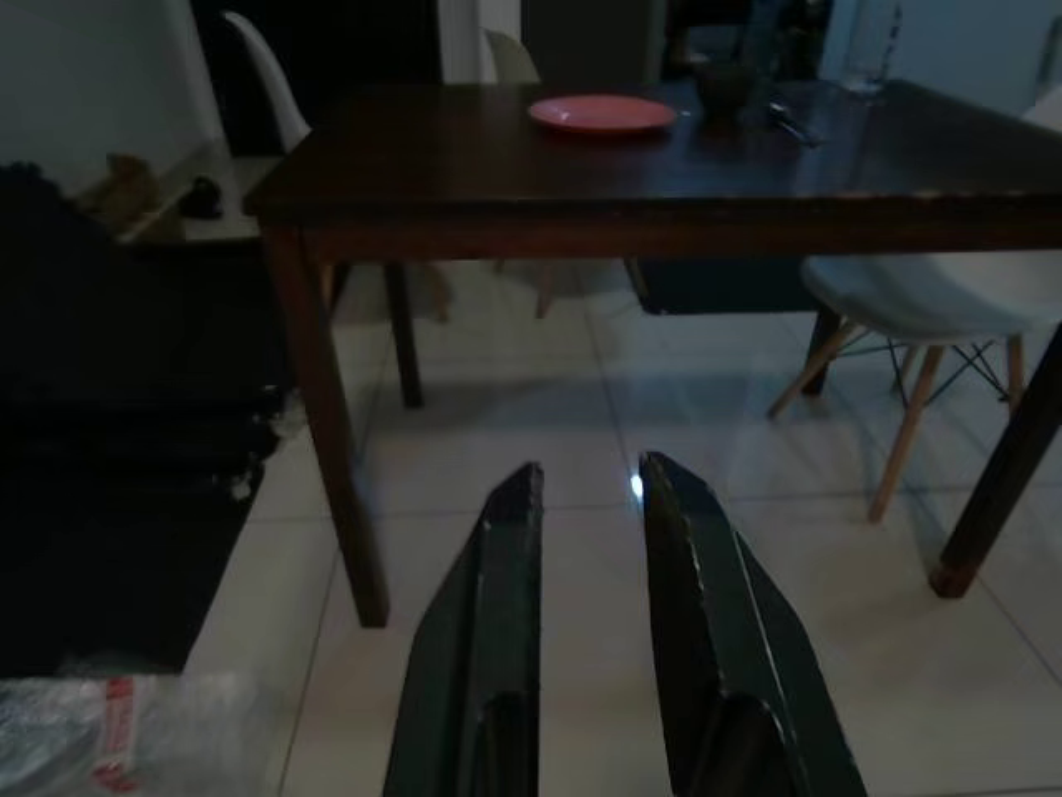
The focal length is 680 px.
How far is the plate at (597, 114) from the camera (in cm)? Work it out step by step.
Physical size ≈ 20.3 cm
Edge pixels: (530, 114), (674, 114)
Size in pixels = 674 - 530 = 144 px
Distance from the camera = focal length * physical size / size in pixels = 680 * 20.3 / 144 = 95.9 cm
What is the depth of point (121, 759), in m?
0.768
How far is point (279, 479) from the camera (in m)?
1.218
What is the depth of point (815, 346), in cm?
142.8
